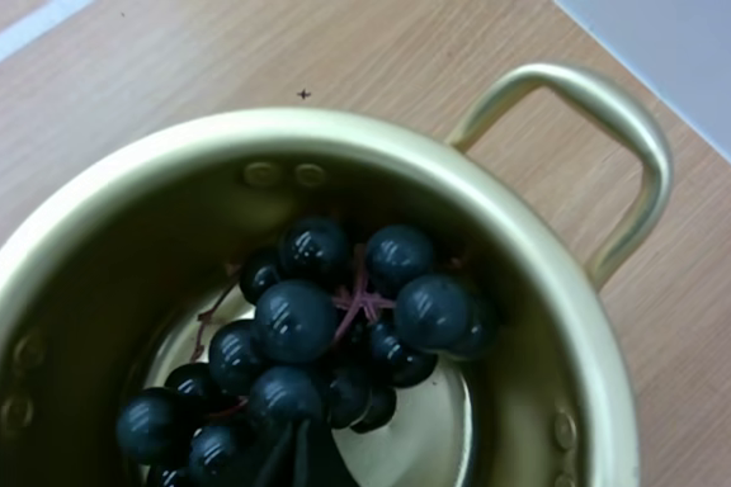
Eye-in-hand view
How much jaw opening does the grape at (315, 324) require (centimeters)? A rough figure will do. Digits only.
2
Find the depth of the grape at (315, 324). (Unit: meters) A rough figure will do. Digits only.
0.12
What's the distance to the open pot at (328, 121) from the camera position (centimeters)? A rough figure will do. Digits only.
12
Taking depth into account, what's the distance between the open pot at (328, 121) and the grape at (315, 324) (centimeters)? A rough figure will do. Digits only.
5
